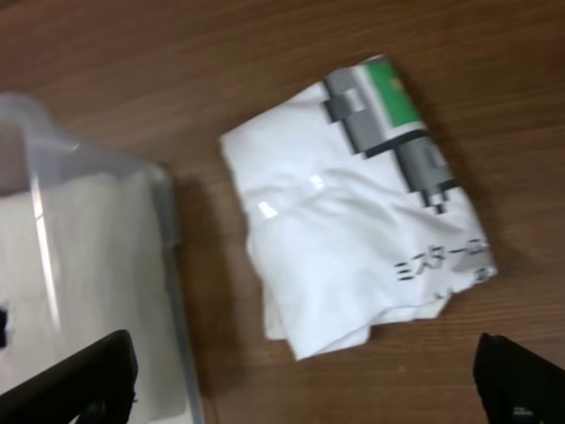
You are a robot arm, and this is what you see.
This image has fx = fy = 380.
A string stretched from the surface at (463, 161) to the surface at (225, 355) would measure 0.241 metres.
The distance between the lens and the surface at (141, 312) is 0.277 metres.
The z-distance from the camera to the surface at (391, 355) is 0.275 metres.
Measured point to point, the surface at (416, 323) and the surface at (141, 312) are 0.196 metres apart.
